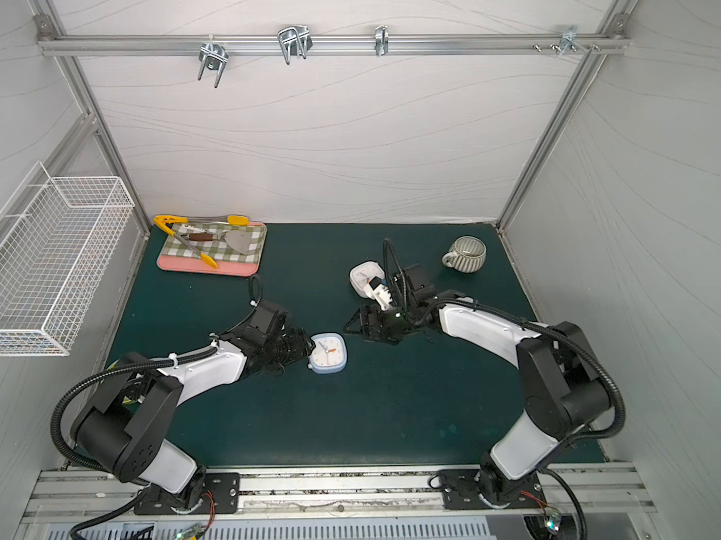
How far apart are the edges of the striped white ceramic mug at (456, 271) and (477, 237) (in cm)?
13.0
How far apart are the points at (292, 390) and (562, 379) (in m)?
0.567
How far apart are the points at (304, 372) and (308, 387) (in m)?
0.035
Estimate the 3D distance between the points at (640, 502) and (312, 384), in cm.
69.3
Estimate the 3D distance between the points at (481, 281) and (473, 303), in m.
0.540
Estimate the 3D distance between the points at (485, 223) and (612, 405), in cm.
85.4
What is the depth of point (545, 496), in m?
0.747
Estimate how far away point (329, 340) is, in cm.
93.9
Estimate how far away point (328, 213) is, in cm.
125.8
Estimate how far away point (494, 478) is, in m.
0.661
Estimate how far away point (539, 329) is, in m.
0.518
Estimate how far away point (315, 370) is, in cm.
90.4
